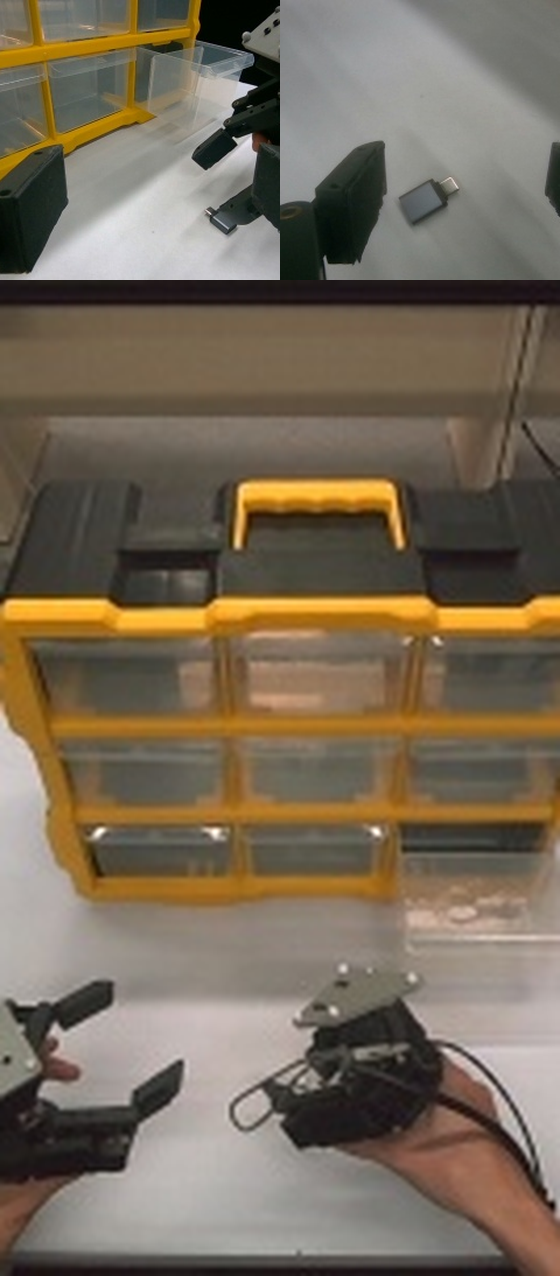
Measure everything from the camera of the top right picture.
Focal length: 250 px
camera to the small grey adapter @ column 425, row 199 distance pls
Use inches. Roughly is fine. 5
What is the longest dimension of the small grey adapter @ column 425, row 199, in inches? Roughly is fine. 1
